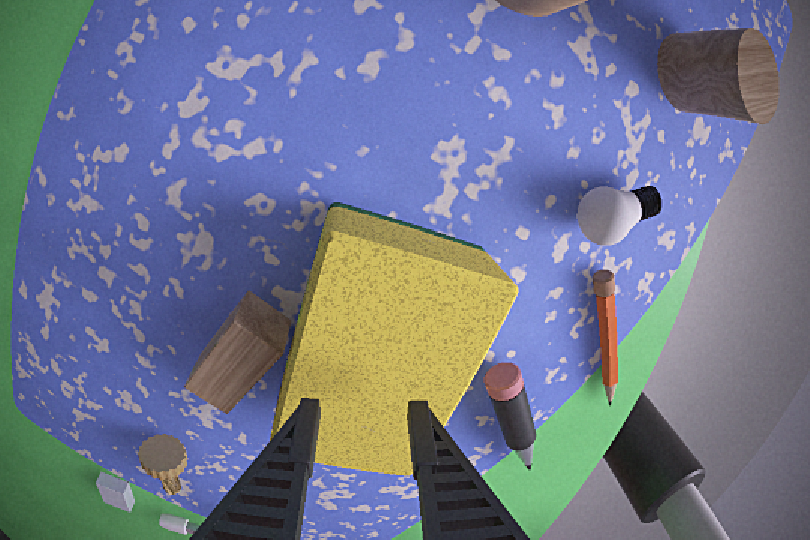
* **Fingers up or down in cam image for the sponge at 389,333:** Up
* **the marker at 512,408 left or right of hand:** Right
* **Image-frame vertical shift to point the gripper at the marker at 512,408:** Down
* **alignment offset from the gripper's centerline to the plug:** Left: 145 mm and down: 180 mm
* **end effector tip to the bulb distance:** 116 mm
